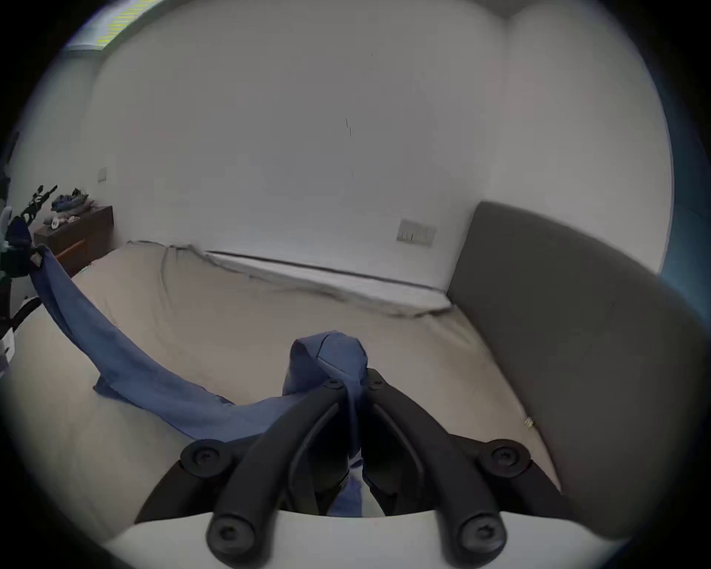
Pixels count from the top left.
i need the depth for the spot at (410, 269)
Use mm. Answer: 995mm
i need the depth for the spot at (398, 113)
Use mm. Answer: 652mm
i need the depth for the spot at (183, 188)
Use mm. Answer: 756mm
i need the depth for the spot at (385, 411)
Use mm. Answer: 72mm
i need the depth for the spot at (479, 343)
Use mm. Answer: 667mm
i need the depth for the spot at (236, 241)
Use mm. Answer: 909mm
